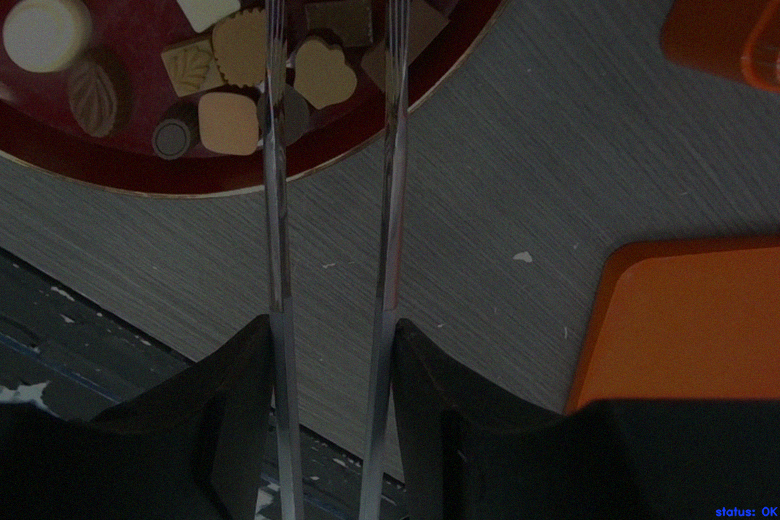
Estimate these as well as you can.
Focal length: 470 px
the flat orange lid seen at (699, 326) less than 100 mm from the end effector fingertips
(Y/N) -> N
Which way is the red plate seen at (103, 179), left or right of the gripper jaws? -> left
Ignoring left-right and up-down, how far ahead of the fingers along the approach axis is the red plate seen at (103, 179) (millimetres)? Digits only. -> 84
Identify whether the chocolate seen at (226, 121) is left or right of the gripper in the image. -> left
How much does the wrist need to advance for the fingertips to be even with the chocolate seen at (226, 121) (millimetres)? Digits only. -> 99
